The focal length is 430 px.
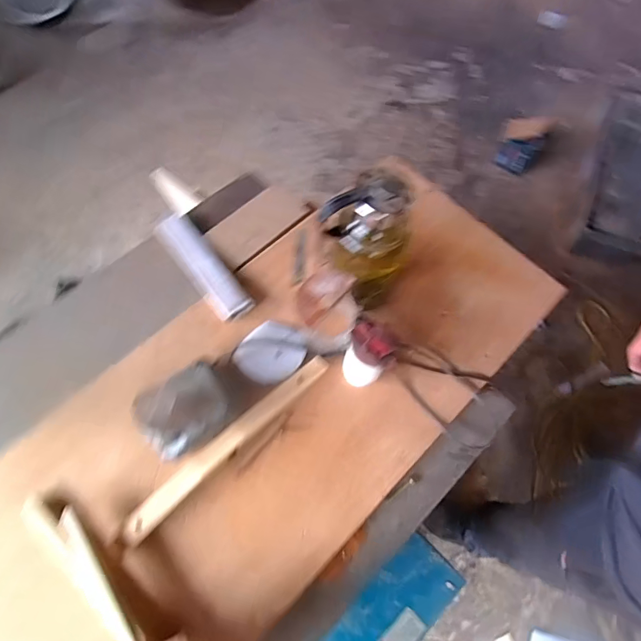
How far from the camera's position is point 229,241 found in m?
0.661

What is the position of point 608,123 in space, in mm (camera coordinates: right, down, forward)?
(1193, -815, 1781)

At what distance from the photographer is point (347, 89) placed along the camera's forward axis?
6.634 feet

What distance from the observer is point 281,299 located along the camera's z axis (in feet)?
2.107

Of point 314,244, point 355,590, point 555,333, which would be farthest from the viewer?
point 555,333

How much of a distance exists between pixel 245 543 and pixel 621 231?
162.3 centimetres

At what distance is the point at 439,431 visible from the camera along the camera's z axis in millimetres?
564

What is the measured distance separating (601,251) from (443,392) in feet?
4.512

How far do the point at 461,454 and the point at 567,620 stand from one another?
1.025m

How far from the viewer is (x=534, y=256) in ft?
5.511

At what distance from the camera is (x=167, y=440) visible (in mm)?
508

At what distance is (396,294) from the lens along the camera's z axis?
63.8cm

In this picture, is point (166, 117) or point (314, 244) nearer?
point (314, 244)

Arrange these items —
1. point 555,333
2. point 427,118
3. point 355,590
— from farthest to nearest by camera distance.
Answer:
point 427,118
point 555,333
point 355,590

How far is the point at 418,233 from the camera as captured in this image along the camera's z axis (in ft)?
2.316

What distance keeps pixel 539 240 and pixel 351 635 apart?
4.986ft

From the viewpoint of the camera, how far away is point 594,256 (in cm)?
161.9

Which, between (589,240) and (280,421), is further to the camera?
(589,240)

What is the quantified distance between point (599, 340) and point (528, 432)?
419 mm

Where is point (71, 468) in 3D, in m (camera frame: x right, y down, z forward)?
(-0.306, 0.182, 0.529)

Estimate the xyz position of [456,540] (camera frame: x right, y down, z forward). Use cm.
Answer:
(38.1, 61.4, 120.1)

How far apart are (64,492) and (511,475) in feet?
4.006

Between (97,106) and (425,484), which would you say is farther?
(97,106)
